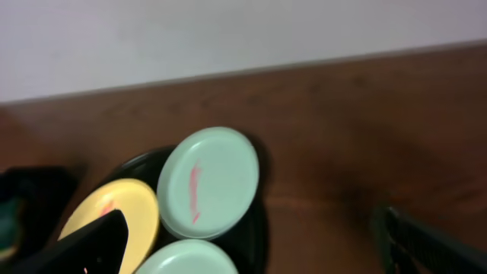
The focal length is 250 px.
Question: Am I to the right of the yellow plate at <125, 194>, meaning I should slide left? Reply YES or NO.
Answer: YES

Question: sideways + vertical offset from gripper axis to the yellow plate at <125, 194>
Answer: left 21.6 centimeters; down 21.6 centimeters

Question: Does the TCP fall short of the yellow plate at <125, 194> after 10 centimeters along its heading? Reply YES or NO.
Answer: YES

